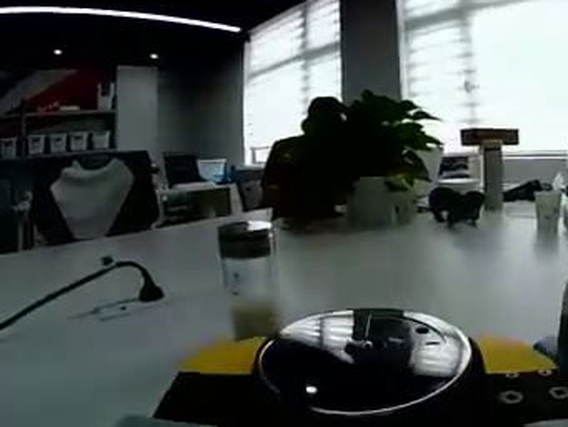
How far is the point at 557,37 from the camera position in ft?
5.081

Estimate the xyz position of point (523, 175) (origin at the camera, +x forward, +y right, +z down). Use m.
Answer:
(1.909, 1.562, -0.234)

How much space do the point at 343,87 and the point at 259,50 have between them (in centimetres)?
164.0

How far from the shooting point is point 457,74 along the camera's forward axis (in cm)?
219.7

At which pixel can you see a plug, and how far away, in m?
(152,292), 0.473 m

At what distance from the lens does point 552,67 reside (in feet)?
5.358

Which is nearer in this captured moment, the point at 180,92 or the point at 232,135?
the point at 232,135

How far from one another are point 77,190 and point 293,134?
2.915 m

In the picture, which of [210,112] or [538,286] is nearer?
[538,286]

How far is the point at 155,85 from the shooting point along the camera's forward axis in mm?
4922

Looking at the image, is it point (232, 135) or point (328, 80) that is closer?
point (328, 80)

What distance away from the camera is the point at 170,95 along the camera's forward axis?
5.096 metres

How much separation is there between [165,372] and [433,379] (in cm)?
28.6

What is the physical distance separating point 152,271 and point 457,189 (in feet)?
2.996

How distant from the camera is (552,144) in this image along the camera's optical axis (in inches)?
68.82

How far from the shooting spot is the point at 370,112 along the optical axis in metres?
0.920

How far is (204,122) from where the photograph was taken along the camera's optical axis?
16.974 ft

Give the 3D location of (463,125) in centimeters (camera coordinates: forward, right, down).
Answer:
(223.4, 128.0, -63.3)

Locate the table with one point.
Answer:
(27, 374)
